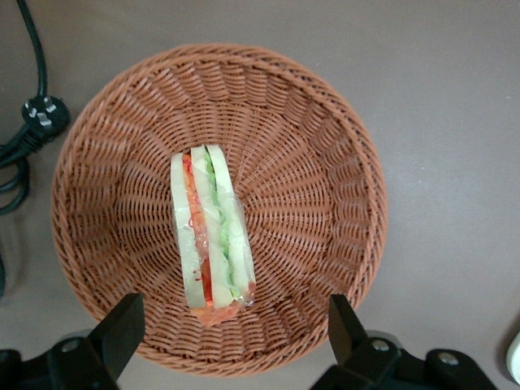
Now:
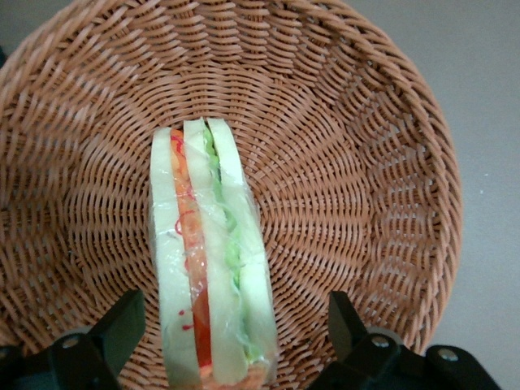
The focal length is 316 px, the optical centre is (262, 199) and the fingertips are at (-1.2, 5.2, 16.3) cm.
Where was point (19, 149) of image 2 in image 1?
[85, 175]
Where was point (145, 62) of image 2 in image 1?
[161, 107]
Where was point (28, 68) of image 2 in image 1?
[89, 124]
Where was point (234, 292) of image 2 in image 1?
[224, 259]
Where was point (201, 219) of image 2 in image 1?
[204, 217]
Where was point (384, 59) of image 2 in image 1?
[324, 99]
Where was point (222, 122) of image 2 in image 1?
[217, 147]
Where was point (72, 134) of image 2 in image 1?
[116, 161]
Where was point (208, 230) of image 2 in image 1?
[208, 223]
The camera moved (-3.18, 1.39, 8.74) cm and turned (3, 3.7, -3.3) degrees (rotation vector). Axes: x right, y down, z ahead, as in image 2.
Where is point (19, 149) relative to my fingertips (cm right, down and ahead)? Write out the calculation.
Match in image 1: (85, 175)
Lens distortion: small
With the camera's turn undone = (85, 175) rotated by (-3, -3.7, 3.3) degrees = (59, 180)
Parallax in x = 59 - 19 = 40 px
Pixels from centre = 59 - 262 = -203 px
Depth = (focal length * move right - pixels from centre * move ahead) / parallax = (316 * (-3.18) - (-203) * 8.74) / 40 = (-1004.88 - (-1774.22)) / 40 = 769.34 / 40 = 19.2 cm
Right of the camera = (x - centre x) * depth / focal length = (19 - 262) * 19.2 / 316 = -14.8 cm
Down from the camera = (y - centre y) * depth / focal length = (149 - 199) * 19.2 / 316 = -3.0 cm
Offset = (right, down, depth) - fingertips = (-14.8, -3.0, 19.2) - (-1.2, 5.2, 16.3) = (-13.6, -8.2, 2.9) cm
Would closing now pinch that exact spot? no
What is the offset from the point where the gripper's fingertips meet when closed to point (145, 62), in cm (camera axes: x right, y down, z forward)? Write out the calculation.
Match in image 1: (161, 107)
Lens distortion: small
With the camera's turn undone = (161, 107) rotated by (-3, -3.7, 3.3) degrees = (145, 117)
Parallax in y = 117 - 62 = 55 px
Pixels from centre = 117 - 199 = -82 px
Depth = (focal length * move down - pixels from centre * move ahead) / parallax = (316 * 1.39 - (-82) * 8.74) / 55 = (439.24 - (-716.68)) / 55 = 1155.92 / 55 = 21.0 cm
Right of the camera = (x - centre x) * depth / focal length = (145 - 262) * 21.0 / 316 = -7.8 cm
Down from the camera = (y - centre y) * depth / focal length = (62 - 199) * 21.0 / 316 = -9.1 cm
Offset = (right, down, depth) - fingertips = (-7.8, -9.1, 21.0) - (-1.2, 5.2, 16.3) = (-6.6, -14.3, 4.7) cm
Would closing now pinch that exact spot? no
